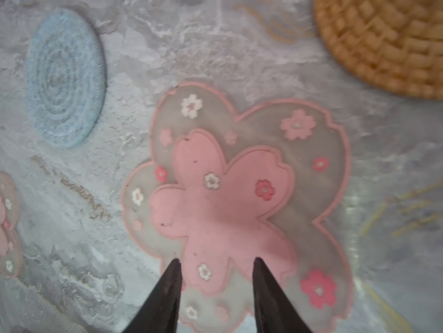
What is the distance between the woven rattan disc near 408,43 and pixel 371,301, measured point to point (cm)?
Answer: 10.8 centimetres
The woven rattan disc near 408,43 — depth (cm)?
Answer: 7.7 centimetres
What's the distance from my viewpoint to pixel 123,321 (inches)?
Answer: 6.3 inches
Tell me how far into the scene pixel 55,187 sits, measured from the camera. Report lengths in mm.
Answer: 180 millimetres
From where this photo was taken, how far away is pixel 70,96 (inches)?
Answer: 5.9 inches
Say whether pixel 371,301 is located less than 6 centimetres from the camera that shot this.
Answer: no
